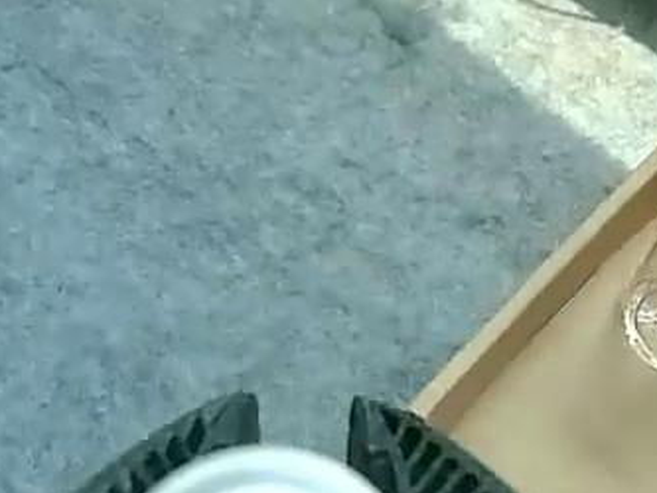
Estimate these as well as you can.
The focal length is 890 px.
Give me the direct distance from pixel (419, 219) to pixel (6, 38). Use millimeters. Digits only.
180
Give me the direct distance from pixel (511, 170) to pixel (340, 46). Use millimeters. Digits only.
88
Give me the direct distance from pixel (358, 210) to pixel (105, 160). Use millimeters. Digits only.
94
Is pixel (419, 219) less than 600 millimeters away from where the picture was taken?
Yep.
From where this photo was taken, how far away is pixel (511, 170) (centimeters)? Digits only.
32.6
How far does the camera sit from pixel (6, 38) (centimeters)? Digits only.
35.7
